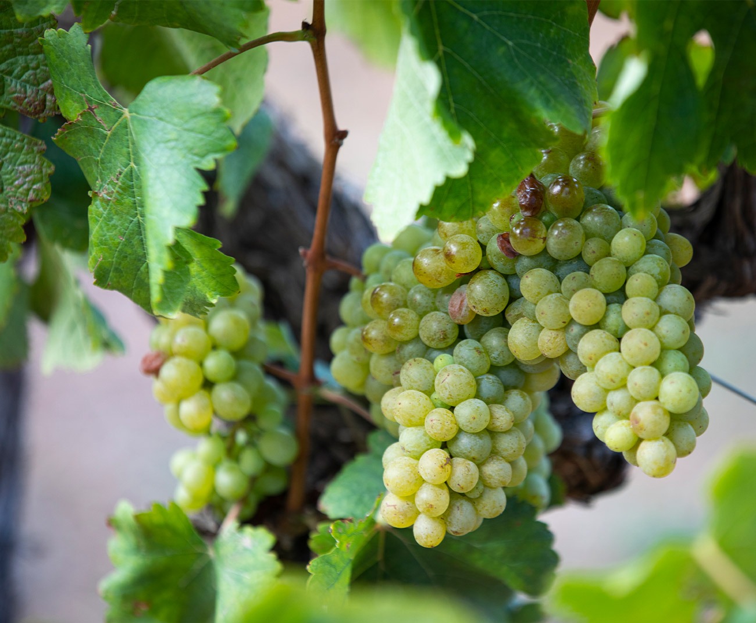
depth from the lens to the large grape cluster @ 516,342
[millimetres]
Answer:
About 328mm.
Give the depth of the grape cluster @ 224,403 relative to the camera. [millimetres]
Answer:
About 421mm.
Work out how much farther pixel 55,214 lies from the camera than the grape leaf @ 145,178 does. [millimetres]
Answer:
About 129mm.
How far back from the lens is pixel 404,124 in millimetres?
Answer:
About 313mm.
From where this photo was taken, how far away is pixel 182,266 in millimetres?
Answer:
About 349mm.
